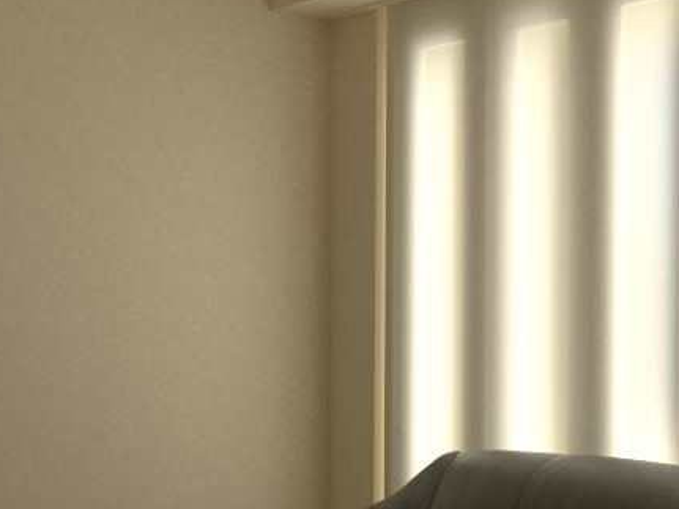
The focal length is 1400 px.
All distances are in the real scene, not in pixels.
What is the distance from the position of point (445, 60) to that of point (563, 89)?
691mm

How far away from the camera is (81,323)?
17.8 ft

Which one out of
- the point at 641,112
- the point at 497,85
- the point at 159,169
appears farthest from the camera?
the point at 159,169

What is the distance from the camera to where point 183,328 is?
5.65 m

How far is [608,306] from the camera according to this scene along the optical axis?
4.59 m

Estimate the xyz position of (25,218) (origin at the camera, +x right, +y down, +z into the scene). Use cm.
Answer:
(-116, -13, 530)

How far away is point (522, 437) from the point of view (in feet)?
16.2

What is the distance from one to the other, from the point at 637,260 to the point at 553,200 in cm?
46

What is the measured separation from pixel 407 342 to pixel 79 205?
4.48 feet

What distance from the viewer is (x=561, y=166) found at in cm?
480

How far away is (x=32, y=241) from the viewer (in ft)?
17.4

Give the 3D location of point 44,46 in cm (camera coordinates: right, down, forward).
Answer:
(-110, -78, 536)

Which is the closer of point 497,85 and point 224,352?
point 497,85

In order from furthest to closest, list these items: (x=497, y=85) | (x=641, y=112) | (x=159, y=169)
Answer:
(x=159, y=169) > (x=497, y=85) > (x=641, y=112)

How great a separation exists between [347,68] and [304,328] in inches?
43.9

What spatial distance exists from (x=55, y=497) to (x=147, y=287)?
2.86 feet

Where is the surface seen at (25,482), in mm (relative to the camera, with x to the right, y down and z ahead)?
(-1157, 849, 5282)

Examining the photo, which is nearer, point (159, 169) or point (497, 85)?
point (497, 85)

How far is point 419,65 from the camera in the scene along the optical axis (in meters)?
5.49

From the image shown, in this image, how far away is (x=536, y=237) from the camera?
490cm

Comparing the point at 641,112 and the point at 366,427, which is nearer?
the point at 641,112

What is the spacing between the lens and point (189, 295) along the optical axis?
5.67 m

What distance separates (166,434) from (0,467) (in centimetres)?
67
